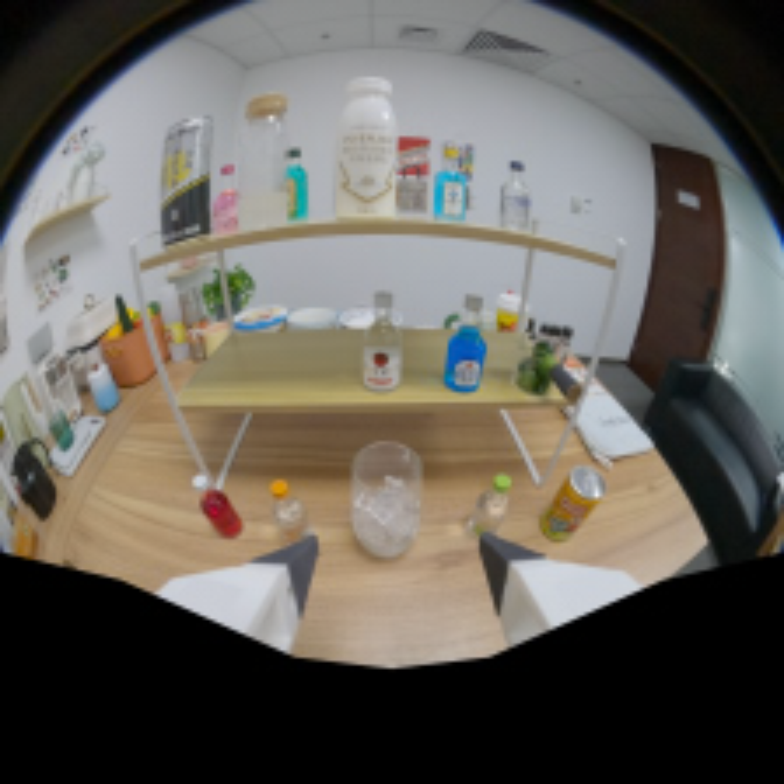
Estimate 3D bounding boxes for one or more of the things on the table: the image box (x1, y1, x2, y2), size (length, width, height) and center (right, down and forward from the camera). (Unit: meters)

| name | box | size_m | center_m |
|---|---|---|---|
| yellow soda can | [539, 466, 606, 542] | [0.055, 0.048, 0.094] | [0.215, 0.145, 0.307] |
| red liquid bottle | [192, 476, 242, 536] | [0.040, 0.026, 0.097] | [-0.202, 0.139, 0.298] |
| glass with ice | [354, 441, 424, 556] | [0.069, 0.063, 0.131] | [-0.006, 0.124, 0.296] |

